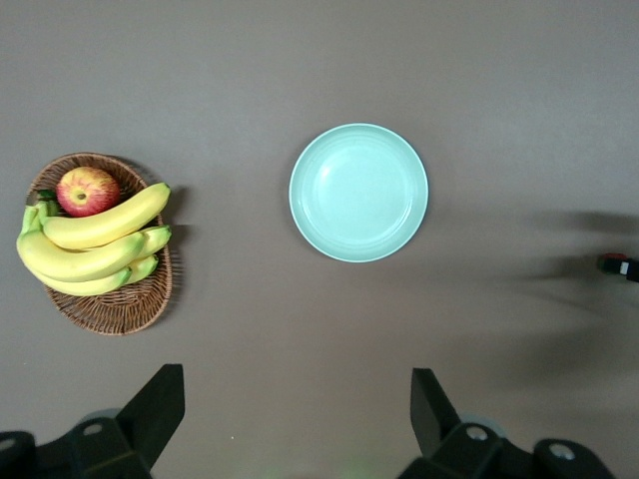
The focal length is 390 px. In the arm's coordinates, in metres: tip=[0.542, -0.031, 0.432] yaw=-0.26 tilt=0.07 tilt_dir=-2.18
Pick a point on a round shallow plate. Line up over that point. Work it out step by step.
Round shallow plate: at (357, 192)
Going straight down, the gripper lands at: (323, 241)
Offset right in the image: about 0.052 m
Offset up in the image: about 0.072 m
Image right, in the arm's axes = (cos(yaw), sin(yaw)) = (cos(-0.26), sin(-0.26)) = (0.966, -0.257)
Image up, in the arm's axes = (-sin(yaw), cos(yaw)) = (0.257, 0.966)
Move = offset right * image right + offset up * image up = 0.052 * (0.966, -0.257) + 0.072 * (0.257, 0.966) = (0.069, 0.056) m
Goal = tip + move = (0.542, -0.031) + (0.069, 0.056) = (0.611, 0.025) m
Length of the move = sqrt(0.069^2 + 0.056^2) = 0.089 m
Lined up to begin with (within 0.02 m)? 0.089 >= 0.02, so no
